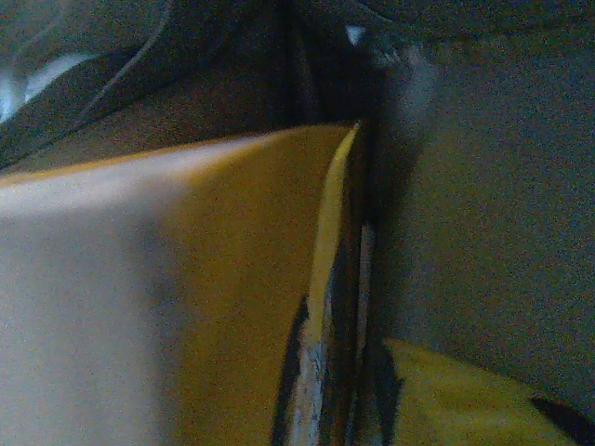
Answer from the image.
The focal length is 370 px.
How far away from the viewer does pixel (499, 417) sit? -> 5.8 centimetres, roughly.
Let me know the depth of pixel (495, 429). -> Maybe 5.8 centimetres.
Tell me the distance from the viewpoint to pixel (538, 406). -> Pixel (538, 406) sits about 6.0 centimetres away.
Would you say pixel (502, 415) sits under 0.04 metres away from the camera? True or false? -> false
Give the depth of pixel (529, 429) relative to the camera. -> Depth: 5.7 centimetres.
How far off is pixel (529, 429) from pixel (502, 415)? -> Around 0.4 centimetres.
